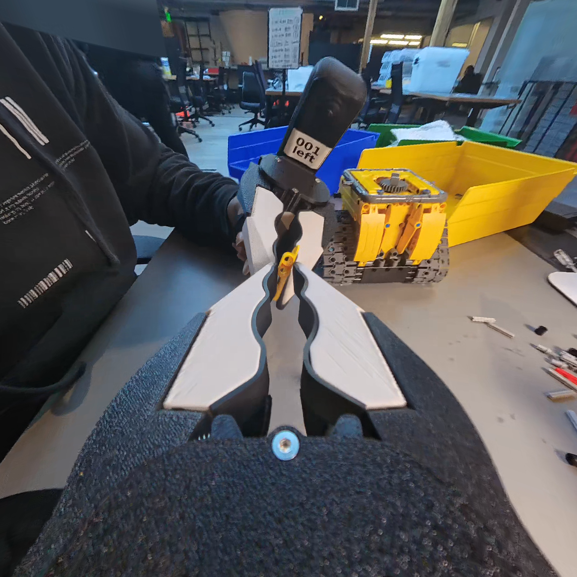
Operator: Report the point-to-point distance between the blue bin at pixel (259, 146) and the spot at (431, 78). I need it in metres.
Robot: 4.098 m
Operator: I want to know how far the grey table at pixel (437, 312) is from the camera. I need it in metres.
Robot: 0.277 m
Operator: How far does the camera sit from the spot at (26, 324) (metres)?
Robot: 0.186 m
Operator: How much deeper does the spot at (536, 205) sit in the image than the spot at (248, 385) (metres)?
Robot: 0.339 m
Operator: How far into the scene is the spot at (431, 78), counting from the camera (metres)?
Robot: 3.202 m
